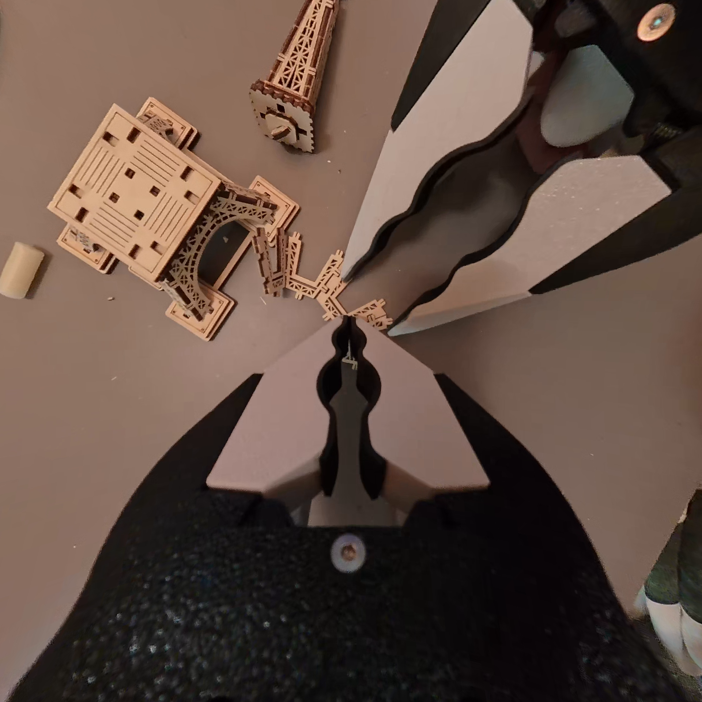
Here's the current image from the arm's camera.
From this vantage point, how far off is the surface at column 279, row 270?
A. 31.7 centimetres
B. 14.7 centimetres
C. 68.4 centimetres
B

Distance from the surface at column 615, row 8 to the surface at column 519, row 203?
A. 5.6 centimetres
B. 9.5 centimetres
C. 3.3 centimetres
B

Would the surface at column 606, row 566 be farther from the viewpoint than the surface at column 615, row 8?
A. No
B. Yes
B

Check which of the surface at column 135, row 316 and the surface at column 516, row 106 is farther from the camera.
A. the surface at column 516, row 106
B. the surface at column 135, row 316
B

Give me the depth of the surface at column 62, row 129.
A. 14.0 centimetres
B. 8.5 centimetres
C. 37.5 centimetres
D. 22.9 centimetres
A

